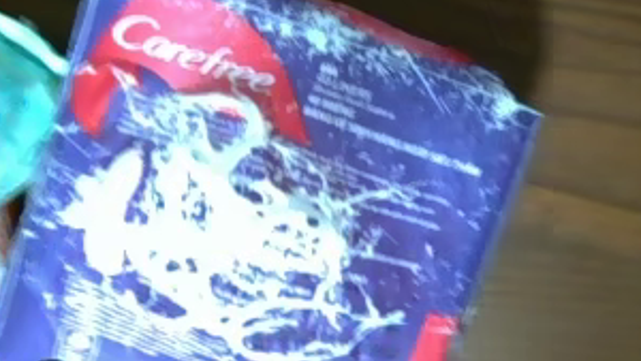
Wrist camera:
The distance of the surface at <116, 191> from the surface at <417, 349> is about 0.089m.
The distance of the surface at <71, 349> from the surface at <432, 7> is about 0.148m.
The distance of the surface at <233, 201> from the surface at <503, 120> is about 0.073m.
Seen from the camera, of the surface at <417, 349> and the surface at <432, 7> the further one is the surface at <432, 7>.
The camera is separated from the surface at <52, 139> by 0.190m.
Looking through the camera, the surface at <503, 120> is about 0.180m away.
